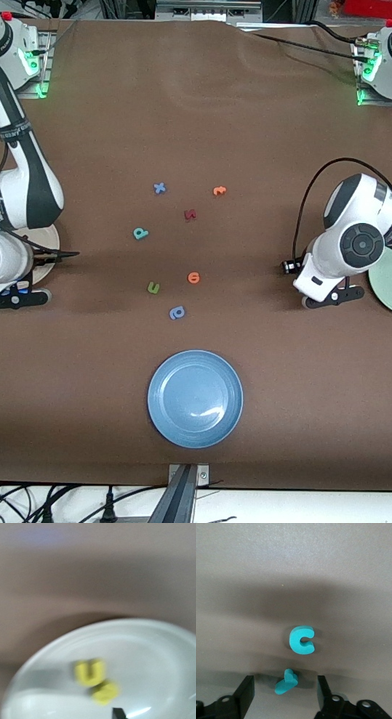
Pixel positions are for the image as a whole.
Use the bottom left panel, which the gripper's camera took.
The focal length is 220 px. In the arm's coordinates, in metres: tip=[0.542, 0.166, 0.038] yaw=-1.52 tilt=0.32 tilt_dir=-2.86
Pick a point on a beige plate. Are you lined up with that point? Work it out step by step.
Beige plate: pixel (178, 668)
Where the gripper would land: (52, 683)
Error right in the image ≈ 0.118 m
Error up in the image ≈ 0.010 m
Image right, in the arm's axes = (cos(yaw), sin(yaw)) = (cos(-1.52), sin(-1.52)) = (0.051, -0.999)
Image up, in the arm's axes = (-sin(yaw), cos(yaw)) = (0.999, 0.051)
Move = error right · image right + error up · image up = 0.118 · (0.051, -0.999) + 0.010 · (0.999, 0.051) = (0.016, -0.117) m
Target = tip + move = (0.542, 0.166) + (0.016, -0.117) = (0.558, 0.049) m
Distance to move = √(0.016² + (-0.117)²) = 0.118 m
Lined up (within 0.02 m)? 0.118 ≥ 0.02, so no
